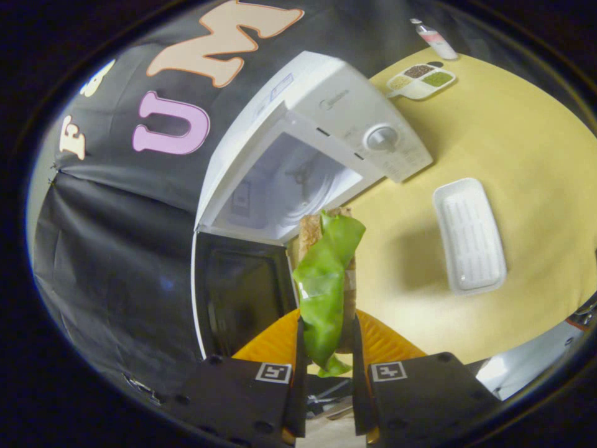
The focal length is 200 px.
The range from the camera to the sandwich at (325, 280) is 11cm.
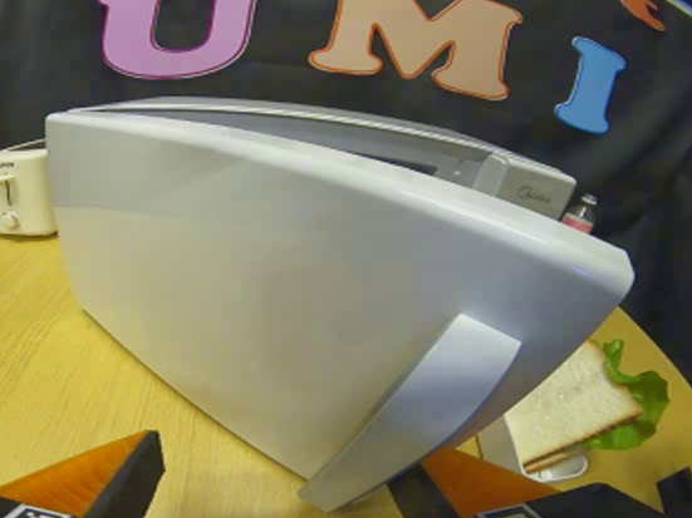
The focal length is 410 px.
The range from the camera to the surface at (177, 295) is 20cm.
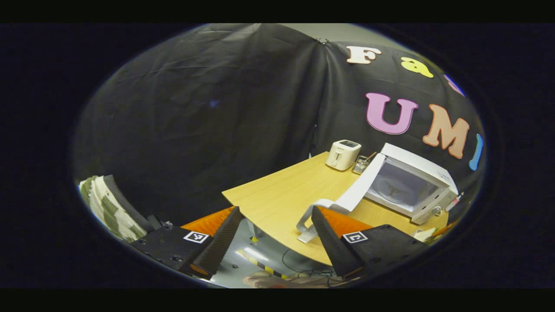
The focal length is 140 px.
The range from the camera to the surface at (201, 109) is 43cm.
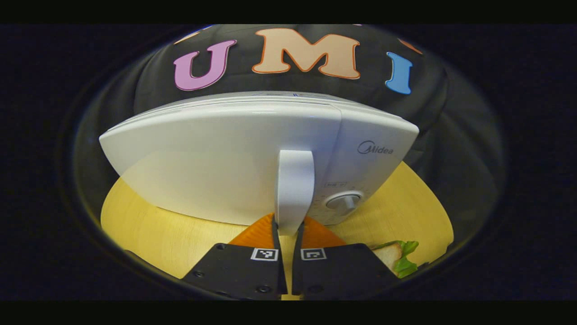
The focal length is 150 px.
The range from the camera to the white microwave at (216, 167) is 12cm.
